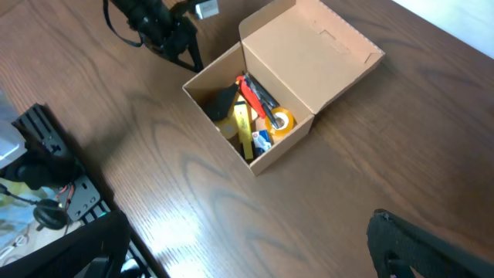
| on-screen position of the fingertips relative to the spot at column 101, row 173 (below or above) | Below |
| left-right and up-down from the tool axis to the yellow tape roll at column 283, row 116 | Right 0.07 m / down 0.10 m |
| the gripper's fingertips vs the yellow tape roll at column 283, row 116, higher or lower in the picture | Lower |
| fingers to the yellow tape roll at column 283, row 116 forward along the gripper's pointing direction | 0.39 m |
